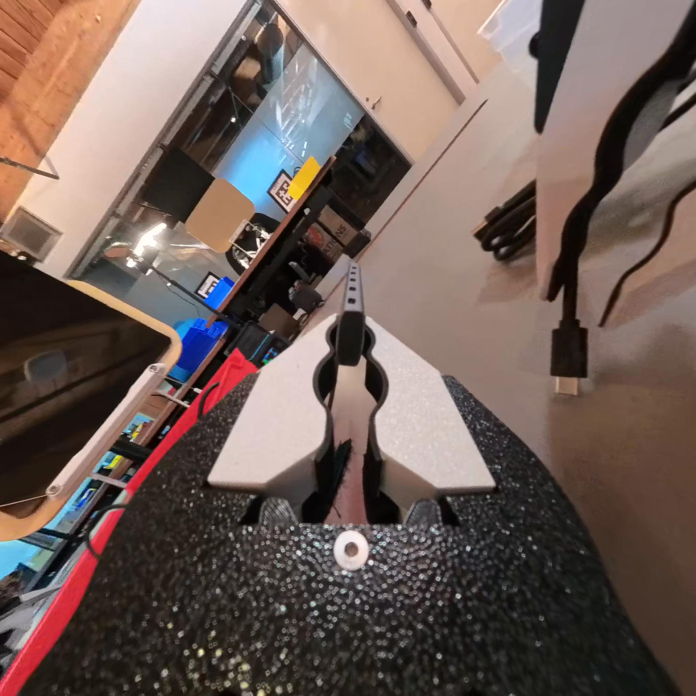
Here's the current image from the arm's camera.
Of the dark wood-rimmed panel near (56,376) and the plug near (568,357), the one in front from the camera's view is the plug.
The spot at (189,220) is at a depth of 1.53 meters.
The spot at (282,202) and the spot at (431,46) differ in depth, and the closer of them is the spot at (282,202).
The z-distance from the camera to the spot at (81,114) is 2.91 meters.
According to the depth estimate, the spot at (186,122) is 3.21 meters from the camera.
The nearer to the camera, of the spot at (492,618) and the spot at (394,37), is the spot at (492,618).
